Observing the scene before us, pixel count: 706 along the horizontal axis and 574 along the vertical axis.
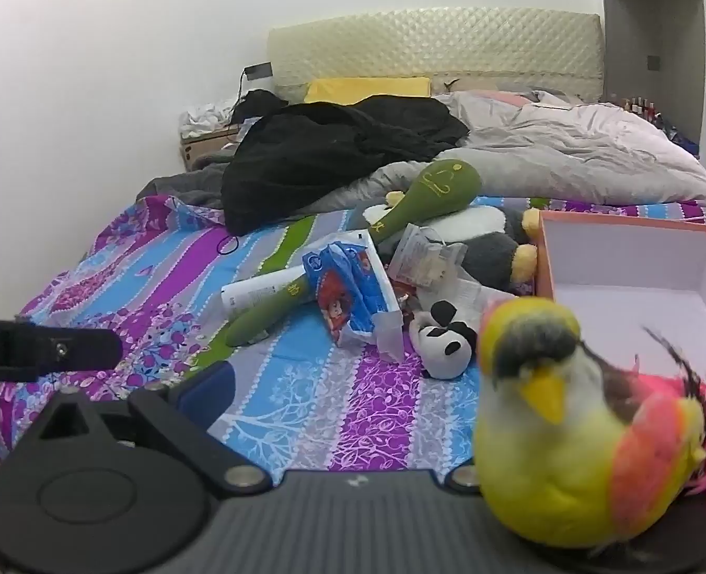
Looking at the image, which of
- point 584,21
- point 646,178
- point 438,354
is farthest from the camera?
point 584,21

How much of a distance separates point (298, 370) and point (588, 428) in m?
0.45

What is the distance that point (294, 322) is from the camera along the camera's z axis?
55.1 cm

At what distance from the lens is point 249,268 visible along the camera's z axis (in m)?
0.68

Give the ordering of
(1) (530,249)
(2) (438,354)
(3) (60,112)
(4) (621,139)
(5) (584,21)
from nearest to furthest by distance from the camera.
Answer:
1. (2) (438,354)
2. (1) (530,249)
3. (4) (621,139)
4. (3) (60,112)
5. (5) (584,21)

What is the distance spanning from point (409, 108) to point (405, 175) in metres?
0.42

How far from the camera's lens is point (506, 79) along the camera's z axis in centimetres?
166.6

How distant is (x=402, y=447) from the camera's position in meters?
0.35

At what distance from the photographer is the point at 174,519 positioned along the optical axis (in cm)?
4.5

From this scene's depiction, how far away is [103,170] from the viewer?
1377mm

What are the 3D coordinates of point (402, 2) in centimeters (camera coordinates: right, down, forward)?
(25.3, -147.7, 161.7)

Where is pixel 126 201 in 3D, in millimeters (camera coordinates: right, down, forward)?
(-1050, -384, 1547)

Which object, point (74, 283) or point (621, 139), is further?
point (621, 139)

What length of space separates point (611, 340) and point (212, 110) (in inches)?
79.67

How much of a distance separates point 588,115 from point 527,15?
882mm

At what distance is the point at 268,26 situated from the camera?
1.82m

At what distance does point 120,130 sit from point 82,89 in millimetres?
299

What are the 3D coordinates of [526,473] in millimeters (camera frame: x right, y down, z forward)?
(22, 25, 43)

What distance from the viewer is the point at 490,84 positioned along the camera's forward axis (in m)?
1.68

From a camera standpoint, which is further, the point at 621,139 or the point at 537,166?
the point at 621,139

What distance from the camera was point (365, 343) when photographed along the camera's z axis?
0.50 metres

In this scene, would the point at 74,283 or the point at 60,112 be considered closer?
the point at 74,283

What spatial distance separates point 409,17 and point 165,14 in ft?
4.20
